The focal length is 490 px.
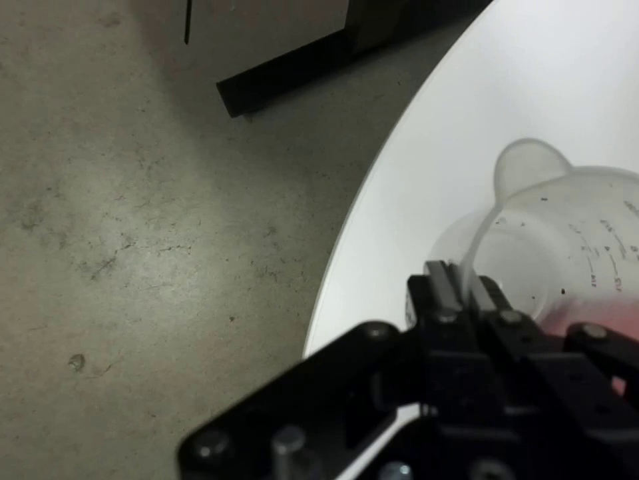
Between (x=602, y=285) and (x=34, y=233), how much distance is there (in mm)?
1109

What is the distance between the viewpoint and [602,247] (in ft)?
0.61

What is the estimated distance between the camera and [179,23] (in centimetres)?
104.7

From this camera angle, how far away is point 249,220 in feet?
3.47

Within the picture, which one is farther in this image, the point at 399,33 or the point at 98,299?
the point at 98,299

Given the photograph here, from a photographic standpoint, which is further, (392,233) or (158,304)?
(158,304)

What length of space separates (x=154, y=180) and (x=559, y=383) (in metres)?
1.05

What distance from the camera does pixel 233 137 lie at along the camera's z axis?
1054mm

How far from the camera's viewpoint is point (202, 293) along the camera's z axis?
3.477ft

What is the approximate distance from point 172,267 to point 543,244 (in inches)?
37.20

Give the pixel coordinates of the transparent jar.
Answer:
[616, 253]

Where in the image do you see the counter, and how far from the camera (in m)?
(416, 173), 0.298 m

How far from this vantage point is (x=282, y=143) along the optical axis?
3.461 ft

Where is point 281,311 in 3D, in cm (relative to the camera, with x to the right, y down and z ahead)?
(-8.1, 15.4, 106.3)

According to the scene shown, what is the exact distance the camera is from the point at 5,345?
3.465ft

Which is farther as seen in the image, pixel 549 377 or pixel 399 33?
pixel 399 33

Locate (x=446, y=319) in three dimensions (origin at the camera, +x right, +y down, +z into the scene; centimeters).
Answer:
(3.3, 2.1, 12.5)

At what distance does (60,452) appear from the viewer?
106.1cm

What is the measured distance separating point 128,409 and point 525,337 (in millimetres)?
1097
